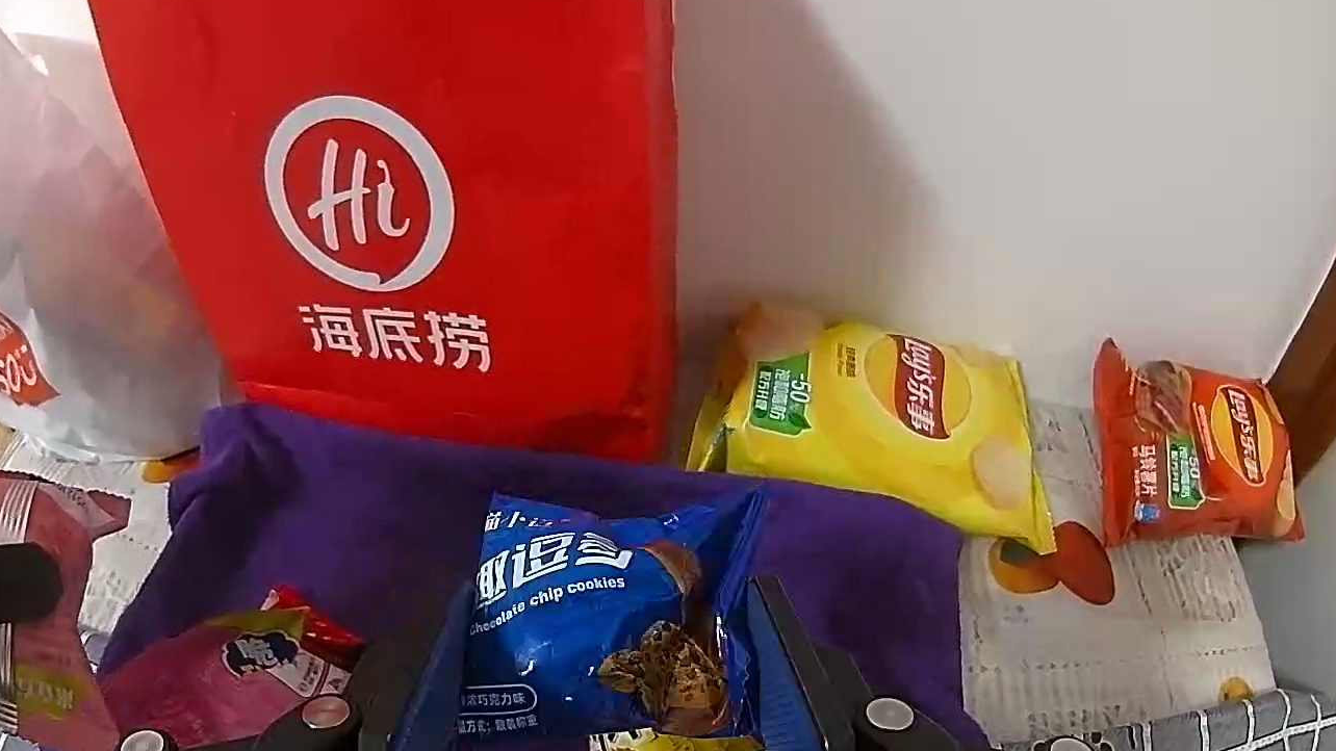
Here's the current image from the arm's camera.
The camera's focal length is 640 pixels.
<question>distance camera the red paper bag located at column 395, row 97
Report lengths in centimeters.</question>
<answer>18.3 centimeters</answer>
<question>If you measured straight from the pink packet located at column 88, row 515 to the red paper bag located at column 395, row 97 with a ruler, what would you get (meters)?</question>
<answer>0.165 meters</answer>
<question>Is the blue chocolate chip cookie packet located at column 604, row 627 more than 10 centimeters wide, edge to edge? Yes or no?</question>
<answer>No</answer>
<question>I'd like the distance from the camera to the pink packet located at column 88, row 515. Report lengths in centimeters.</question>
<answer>14.5 centimeters</answer>
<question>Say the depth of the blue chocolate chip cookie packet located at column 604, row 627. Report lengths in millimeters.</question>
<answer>104 millimeters</answer>
